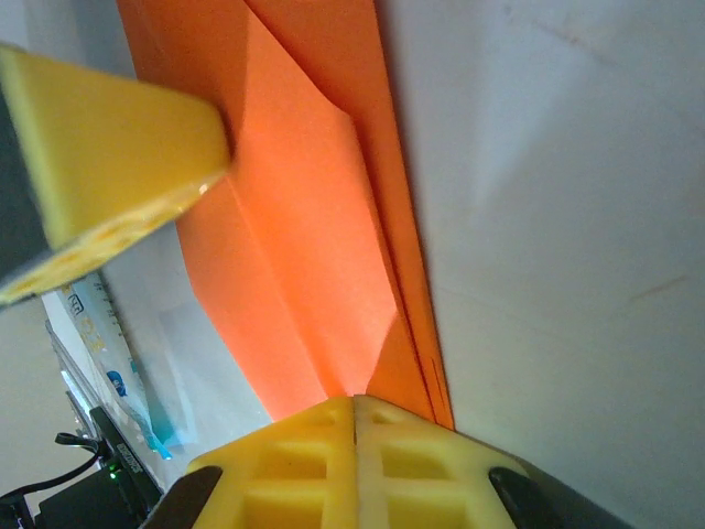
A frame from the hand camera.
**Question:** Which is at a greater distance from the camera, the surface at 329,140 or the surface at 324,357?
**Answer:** surface at 324,357

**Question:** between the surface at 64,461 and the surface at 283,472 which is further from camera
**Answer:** surface at 64,461

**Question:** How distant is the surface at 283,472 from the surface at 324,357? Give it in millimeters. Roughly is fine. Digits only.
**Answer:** 27

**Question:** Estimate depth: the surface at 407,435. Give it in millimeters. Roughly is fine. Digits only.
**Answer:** 73

